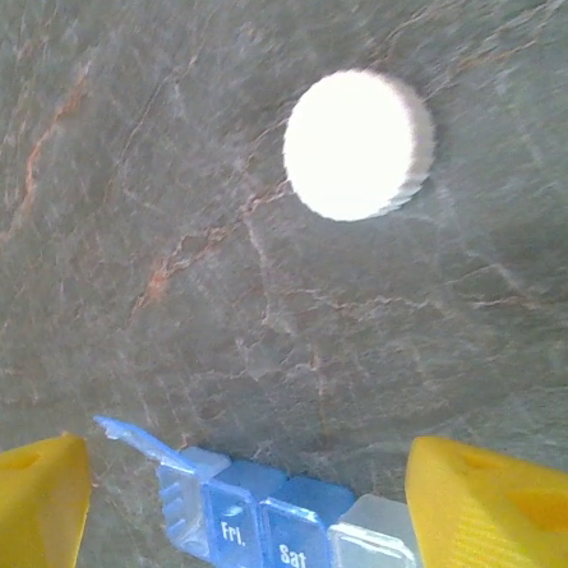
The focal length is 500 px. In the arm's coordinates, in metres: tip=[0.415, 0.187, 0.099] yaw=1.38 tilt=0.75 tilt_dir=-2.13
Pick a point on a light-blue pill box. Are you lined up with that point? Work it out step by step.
Light-blue pill box: pixel (267, 518)
Where the gripper would land if it went straight down: (418, 348)
Gap right in the image ~ -0.040 m
Gap up in the image ~ -0.067 m
Image right, in the arm's axes = (cos(yaw), sin(yaw)) = (cos(1.38), sin(1.38)) = (0.190, 0.982)
Image up, in the arm's axes = (-sin(yaw), cos(yaw)) = (-0.982, 0.190)
Move = gap right * image right + gap up * image up = -0.040 * (0.190, 0.982) + (-0.067) * (-0.982, 0.190) = (0.058, -0.052) m
New position = tip + move = (0.415, 0.187) + (0.058, -0.052) = (0.473, 0.135) m
Length of the move = sqrt(0.058**2 + (-0.052)**2) = 0.078 m
Lined up (within 0.02 m)? 0.078 >= 0.02, so no
